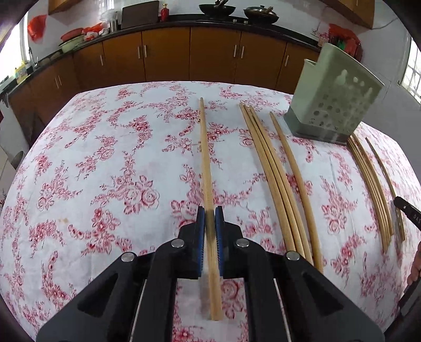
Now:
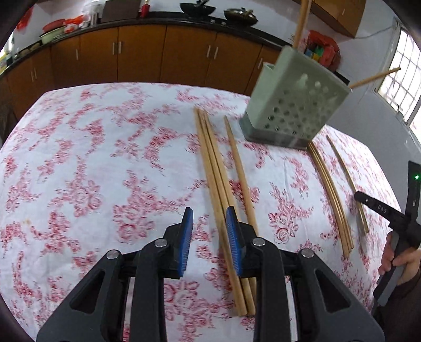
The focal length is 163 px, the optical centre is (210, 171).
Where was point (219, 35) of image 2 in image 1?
[243, 34]
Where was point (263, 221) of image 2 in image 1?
[318, 213]
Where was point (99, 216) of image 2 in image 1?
[154, 212]
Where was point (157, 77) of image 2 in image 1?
[186, 78]
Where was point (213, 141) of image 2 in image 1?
[265, 136]
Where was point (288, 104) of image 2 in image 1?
[331, 100]
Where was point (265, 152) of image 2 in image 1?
[312, 146]
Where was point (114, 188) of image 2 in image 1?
[170, 183]
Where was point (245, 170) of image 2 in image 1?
[298, 163]
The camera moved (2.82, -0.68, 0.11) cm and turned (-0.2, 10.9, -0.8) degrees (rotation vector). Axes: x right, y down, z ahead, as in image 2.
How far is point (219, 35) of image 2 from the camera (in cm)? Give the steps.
Same point in image 1: (243, 34)
Lens distortion: too large to triangulate
Depth by eye ≈ 89.9 cm
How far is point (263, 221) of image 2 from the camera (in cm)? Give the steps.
Same point in image 1: (318, 213)
Lens distortion: too large to triangulate
Depth by eye ≈ 15.4 cm
